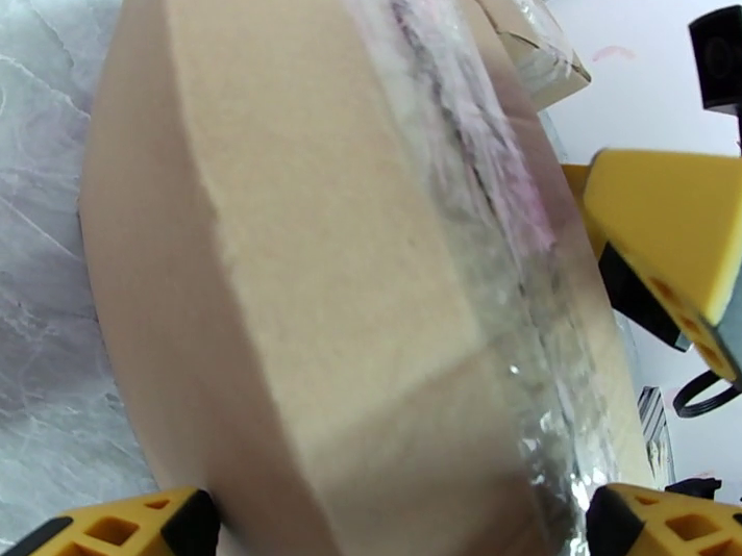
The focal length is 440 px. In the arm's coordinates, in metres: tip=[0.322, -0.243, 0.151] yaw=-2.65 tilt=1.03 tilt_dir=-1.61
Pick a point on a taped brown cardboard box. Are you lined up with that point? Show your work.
Taped brown cardboard box: pixel (536, 43)
Going straight down, the gripper lands at: (416, 515)
Offset right in the image ≈ 0.053 m
Offset up in the image ≈ 0.185 m
Image right, in the arm's axes = (cos(yaw), sin(yaw)) = (cos(-2.65), sin(-2.65)) = (-0.882, -0.472)
Image up, in the arm's axes = (-sin(yaw), cos(yaw)) = (0.472, -0.882)
Move = offset right × image right + offset up × image up = 0.053 × (-0.882, -0.472) + 0.185 × (0.472, -0.882) = (0.041, -0.188) m
New position = tip + move = (0.322, -0.243) + (0.041, -0.188) = (0.363, -0.431) m
Distance to move = √(0.041² + (-0.188)²) = 0.192 m
Lined up (within 0.02 m)? 0.192 ≥ 0.02, so no
